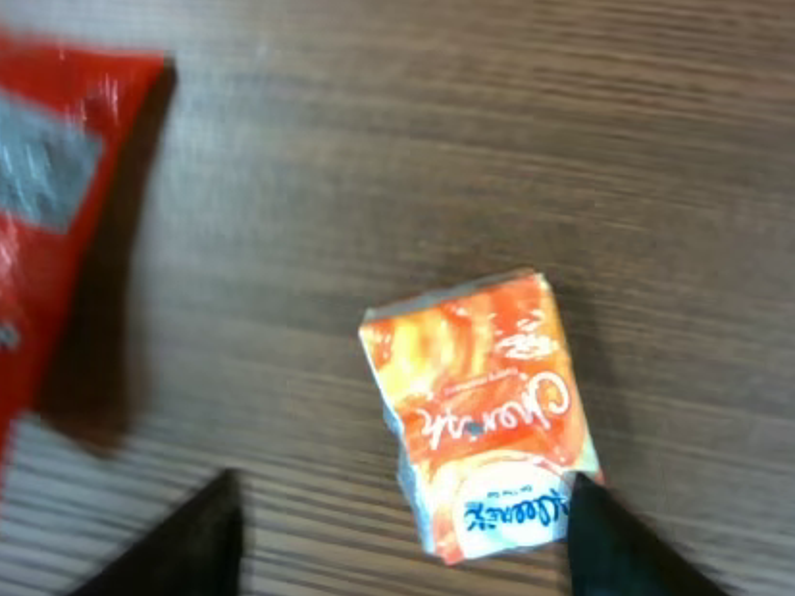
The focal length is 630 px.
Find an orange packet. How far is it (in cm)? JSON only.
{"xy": [462, 343], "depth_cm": 15.5}
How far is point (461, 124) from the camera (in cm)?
18.8
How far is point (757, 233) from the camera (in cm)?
17.8
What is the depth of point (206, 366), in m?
0.207
